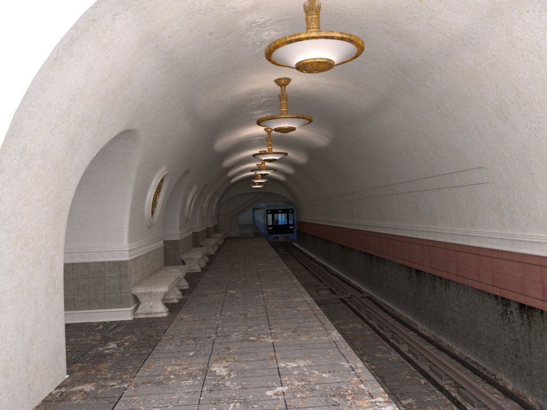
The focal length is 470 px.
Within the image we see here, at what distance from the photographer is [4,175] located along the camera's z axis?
3611 mm

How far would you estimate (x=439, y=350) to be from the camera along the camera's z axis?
8717 mm

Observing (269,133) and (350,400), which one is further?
(269,133)

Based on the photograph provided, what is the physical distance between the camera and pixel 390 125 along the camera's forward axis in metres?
8.96

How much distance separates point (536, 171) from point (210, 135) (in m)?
7.27

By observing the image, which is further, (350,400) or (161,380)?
(161,380)

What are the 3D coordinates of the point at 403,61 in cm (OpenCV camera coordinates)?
(177, -196, 647)

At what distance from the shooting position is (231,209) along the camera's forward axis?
109 ft

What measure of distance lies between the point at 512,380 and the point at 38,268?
21.1ft

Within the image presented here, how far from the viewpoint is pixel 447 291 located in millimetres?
8918

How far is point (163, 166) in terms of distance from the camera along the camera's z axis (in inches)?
364

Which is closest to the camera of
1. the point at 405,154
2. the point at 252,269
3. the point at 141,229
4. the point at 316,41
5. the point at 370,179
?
the point at 316,41

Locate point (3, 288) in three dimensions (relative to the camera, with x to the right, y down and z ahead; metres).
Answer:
(-2.16, 0.67, 3.79)

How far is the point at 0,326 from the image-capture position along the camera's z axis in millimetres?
3734

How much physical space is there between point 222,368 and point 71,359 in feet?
6.45

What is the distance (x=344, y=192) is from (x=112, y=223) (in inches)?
395

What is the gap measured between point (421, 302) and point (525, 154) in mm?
5290

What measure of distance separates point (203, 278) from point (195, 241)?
24.6 ft

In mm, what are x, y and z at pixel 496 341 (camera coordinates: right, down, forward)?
(3404, 2083, 7230)

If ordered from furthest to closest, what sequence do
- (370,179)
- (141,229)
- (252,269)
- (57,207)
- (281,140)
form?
1. (281,140)
2. (252,269)
3. (370,179)
4. (141,229)
5. (57,207)

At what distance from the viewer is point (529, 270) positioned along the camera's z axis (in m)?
6.15

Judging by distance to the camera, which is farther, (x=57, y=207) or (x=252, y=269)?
(x=252, y=269)

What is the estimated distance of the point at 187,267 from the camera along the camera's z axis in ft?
34.7
